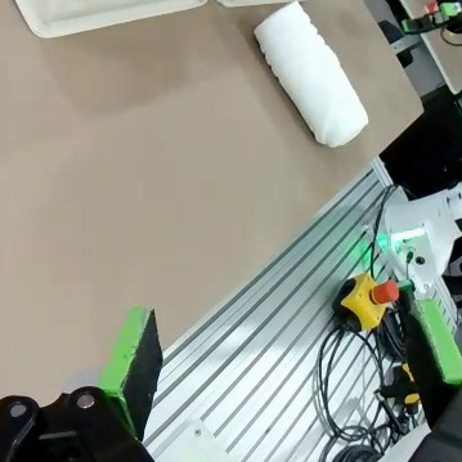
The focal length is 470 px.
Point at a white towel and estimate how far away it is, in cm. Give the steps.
Pixel: (310, 72)
Endpoints: (273, 15), (352, 138)
Size in the image = sqrt((352 - 273)**2 + (138 - 15)**2) = 146 px
Actual size ~ 20.5 cm
Depth = focal length * actual size / size in the image = 470 * 20.5 / 146 = 66.0 cm
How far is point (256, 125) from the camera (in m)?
0.597
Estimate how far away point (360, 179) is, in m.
1.035
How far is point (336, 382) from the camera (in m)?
0.744
